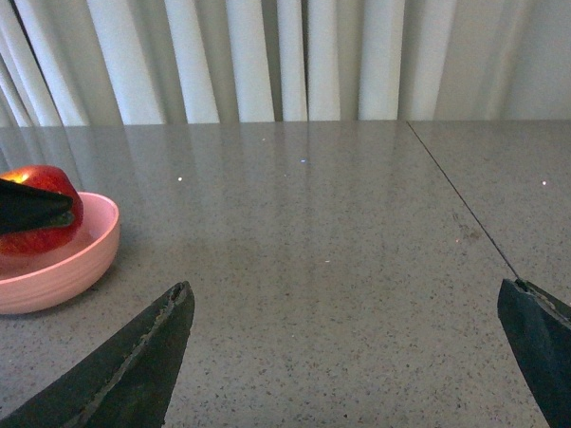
**Question:** You're trying to reach the apple. Move left or right? Reply in plain English.
**Answer:** The answer is left.

**Question:** You're trying to reach the bowl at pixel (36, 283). Move left or right? Reply in plain English.
**Answer:** The answer is left.

**Question:** How far forward must the end effector still travel before its fingertips draw level with the apple? Reply in plain English.
**Answer:** About 16.5 cm, forward only.

**Question:** how far till the fingertips are even with the bowl
Reply in plain English.
**Answer:** It's 11.8 cm.

